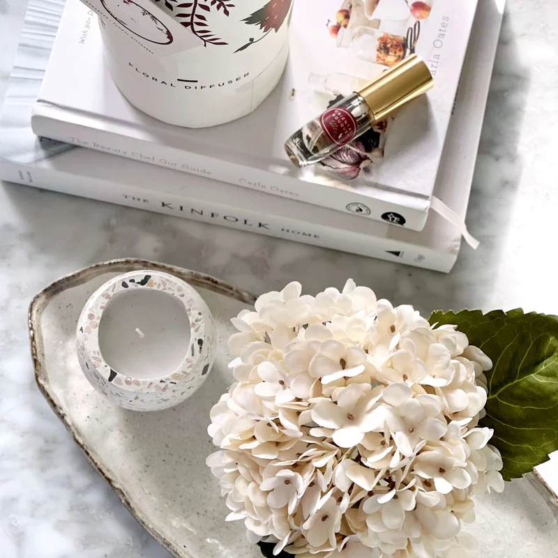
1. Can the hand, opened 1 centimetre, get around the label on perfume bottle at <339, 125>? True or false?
False.
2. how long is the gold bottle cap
4.1 centimetres.
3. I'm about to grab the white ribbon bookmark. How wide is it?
0.6 centimetres.
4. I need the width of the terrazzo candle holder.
8.1 centimetres.
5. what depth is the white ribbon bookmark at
63.5 centimetres.
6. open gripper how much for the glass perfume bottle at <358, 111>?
2.3 centimetres.
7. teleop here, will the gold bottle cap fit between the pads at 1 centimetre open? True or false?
False.
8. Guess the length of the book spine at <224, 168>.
24.4 centimetres.
